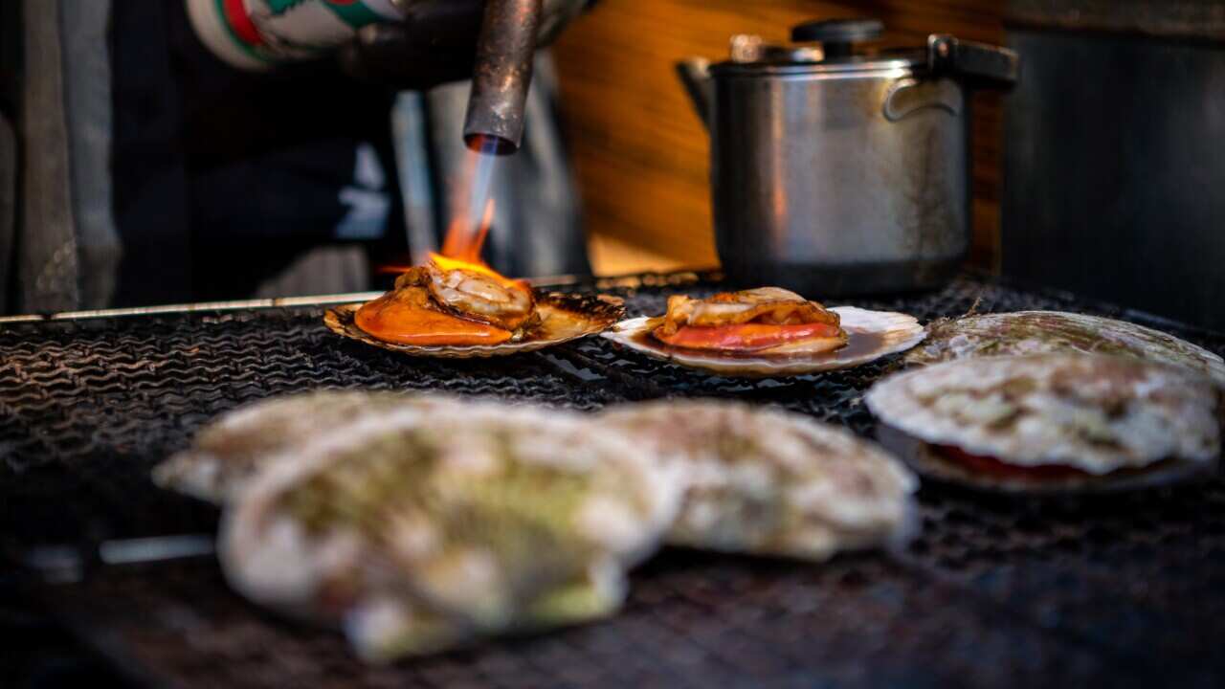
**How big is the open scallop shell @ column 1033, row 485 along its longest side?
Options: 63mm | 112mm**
112mm

